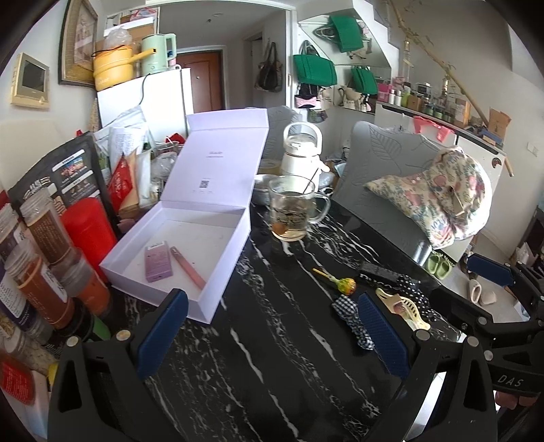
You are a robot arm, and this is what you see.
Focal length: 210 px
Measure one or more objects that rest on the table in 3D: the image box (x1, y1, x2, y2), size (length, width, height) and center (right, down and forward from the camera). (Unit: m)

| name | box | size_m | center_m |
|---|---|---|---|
| yellow flower lollipop | [312, 268, 356, 296] | [0.073, 0.020, 0.026] | [0.097, 0.100, 0.311] |

